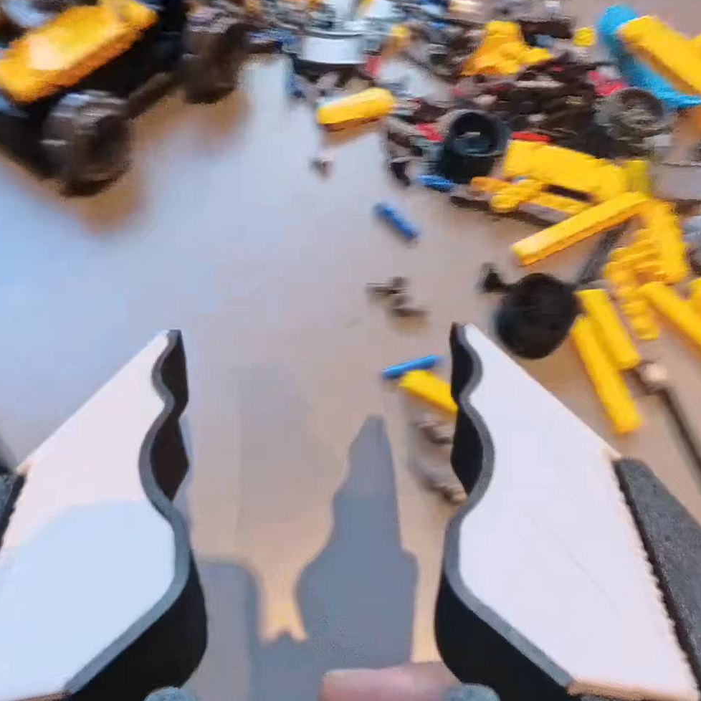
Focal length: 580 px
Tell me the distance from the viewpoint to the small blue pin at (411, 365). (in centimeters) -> It's about 23.6 centimeters away.
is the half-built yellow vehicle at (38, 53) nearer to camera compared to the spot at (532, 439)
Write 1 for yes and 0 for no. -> 0
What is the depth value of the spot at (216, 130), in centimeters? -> Looks like 29.2 centimeters.
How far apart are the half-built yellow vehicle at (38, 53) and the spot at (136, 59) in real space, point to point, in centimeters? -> Close to 4.3 centimeters.
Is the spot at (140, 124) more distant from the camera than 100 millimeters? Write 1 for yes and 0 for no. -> 1
